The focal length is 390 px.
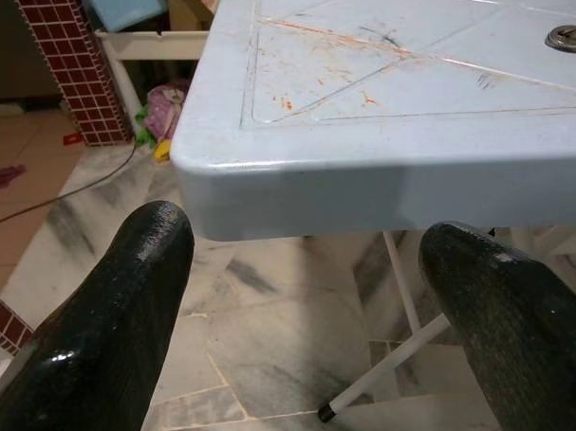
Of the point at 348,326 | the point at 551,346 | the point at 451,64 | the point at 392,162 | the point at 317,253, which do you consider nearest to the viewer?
the point at 551,346

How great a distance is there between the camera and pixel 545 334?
6.2cm

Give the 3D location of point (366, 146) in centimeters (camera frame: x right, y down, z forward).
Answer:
(3.4, -3.0, 16.5)

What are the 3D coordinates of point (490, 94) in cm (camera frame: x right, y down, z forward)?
(10.3, -6.2, 19.3)

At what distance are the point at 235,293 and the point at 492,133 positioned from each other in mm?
889

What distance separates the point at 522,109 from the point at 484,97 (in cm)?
1.9

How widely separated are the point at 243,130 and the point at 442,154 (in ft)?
0.290

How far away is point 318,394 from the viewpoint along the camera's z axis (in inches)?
31.96

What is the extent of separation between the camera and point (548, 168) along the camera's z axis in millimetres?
161

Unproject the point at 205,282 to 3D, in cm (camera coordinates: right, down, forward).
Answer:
(-22.0, 18.1, 102.5)

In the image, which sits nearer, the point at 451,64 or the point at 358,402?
the point at 451,64

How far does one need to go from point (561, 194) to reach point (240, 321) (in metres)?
0.846

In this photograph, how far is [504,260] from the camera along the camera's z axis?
0.076m

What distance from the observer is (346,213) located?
17.6 cm

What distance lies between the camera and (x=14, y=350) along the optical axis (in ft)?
2.622

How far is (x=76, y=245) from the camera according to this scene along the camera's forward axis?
3.769 feet

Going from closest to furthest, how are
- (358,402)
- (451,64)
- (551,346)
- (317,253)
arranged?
1. (551,346)
2. (451,64)
3. (358,402)
4. (317,253)

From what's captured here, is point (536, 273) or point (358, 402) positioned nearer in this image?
point (536, 273)

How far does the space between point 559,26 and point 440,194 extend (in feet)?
0.554

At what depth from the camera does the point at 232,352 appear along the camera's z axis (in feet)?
2.895

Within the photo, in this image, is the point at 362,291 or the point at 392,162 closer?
the point at 392,162

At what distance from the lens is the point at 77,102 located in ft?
4.533

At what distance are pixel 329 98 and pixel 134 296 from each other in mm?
157
